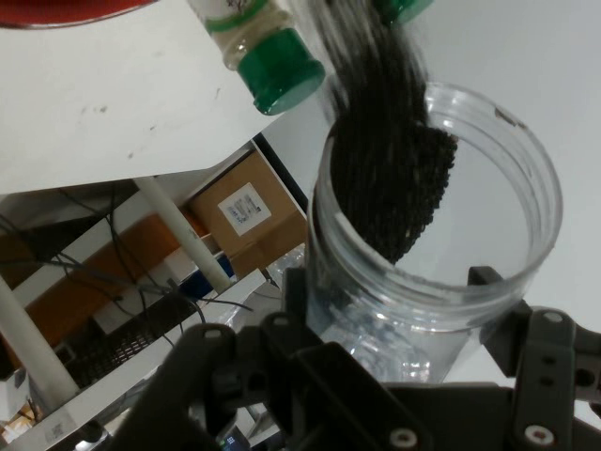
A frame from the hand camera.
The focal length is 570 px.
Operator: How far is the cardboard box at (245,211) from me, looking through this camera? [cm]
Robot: 137.9 centimeters
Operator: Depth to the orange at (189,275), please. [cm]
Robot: not in frame
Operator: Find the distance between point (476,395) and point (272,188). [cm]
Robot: 124.6 centimeters
